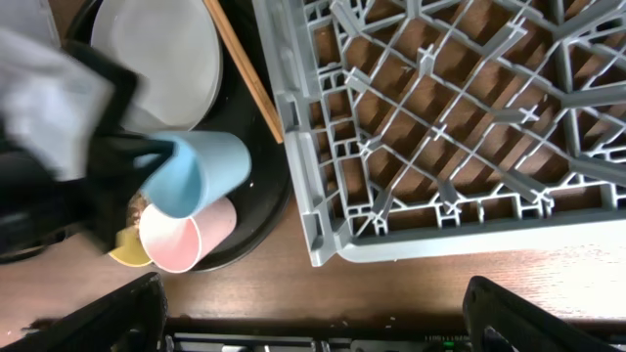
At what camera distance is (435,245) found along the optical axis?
29.5cm

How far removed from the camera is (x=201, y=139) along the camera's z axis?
0.296 m

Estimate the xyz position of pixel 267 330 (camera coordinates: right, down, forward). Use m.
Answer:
(-0.055, 0.200, 0.405)

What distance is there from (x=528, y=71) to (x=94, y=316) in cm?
31.5

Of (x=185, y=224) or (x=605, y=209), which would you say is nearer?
(x=605, y=209)

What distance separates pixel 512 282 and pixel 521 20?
0.238 meters

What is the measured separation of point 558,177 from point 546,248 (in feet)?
0.231

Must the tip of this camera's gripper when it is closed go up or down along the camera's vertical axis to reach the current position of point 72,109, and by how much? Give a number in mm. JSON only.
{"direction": "up", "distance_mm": 73}

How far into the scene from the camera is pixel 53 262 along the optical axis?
0.523 metres

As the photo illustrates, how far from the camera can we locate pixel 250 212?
1.255ft

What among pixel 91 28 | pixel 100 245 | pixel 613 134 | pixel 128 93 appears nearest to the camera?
pixel 128 93

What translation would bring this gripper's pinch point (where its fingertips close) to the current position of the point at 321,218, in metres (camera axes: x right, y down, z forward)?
(0.009, 0.002, 0.171)

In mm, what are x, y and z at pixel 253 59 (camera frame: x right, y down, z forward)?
(-62, -128, 350)

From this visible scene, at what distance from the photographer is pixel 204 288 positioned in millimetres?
428

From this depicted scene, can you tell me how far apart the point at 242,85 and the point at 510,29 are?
0.259 m

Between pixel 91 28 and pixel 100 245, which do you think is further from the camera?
pixel 91 28

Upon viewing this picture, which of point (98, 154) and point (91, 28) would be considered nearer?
point (98, 154)

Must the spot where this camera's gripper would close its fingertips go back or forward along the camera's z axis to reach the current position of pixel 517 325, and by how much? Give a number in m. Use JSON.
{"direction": "back", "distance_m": 0.024}

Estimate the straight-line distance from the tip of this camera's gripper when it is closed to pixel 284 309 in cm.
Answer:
32.8

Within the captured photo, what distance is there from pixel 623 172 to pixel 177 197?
1.191 feet

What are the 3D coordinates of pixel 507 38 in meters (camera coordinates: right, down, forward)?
(0.133, -0.092, 0.213)

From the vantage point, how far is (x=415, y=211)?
31.5 cm

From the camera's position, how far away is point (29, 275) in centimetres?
54.9

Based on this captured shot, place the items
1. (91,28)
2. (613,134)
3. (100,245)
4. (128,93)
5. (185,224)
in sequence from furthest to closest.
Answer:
(91,28), (185,224), (613,134), (100,245), (128,93)

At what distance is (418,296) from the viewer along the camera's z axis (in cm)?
33.7

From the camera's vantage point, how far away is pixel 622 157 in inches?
9.89

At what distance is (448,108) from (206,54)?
0.882 ft
